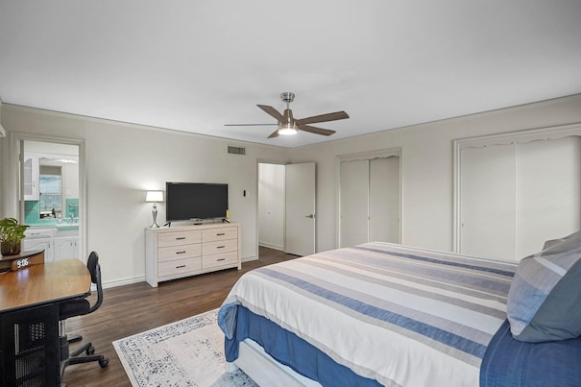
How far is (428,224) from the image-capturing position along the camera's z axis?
4.24 meters

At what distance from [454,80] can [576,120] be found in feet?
5.52

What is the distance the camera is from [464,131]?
3.89m

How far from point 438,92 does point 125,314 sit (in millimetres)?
4277

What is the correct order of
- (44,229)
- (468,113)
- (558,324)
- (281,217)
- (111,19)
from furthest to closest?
(281,217), (44,229), (468,113), (111,19), (558,324)

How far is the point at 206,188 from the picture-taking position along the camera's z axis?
4948 mm

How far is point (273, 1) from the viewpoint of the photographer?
157 cm

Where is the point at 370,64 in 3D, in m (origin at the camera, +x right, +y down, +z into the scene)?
(0.67, -1.08, 2.33)

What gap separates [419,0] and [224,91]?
6.40 ft

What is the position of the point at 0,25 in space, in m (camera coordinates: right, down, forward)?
(-1.87, -1.08, 1.77)

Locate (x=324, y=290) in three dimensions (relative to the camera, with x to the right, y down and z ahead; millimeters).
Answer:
(211, 611, 1742)

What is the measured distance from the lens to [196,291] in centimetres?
389

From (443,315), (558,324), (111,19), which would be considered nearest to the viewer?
(558,324)

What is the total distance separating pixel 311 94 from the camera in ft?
9.75

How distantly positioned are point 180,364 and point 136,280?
252 centimetres

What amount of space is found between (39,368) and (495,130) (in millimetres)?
5064

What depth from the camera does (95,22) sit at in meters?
1.75

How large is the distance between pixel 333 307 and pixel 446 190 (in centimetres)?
332

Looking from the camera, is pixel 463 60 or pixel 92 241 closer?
pixel 463 60

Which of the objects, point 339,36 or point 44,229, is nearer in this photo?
point 339,36

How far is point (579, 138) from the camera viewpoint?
3.14 m

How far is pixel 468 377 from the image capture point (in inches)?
40.1

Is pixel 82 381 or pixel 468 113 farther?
pixel 468 113
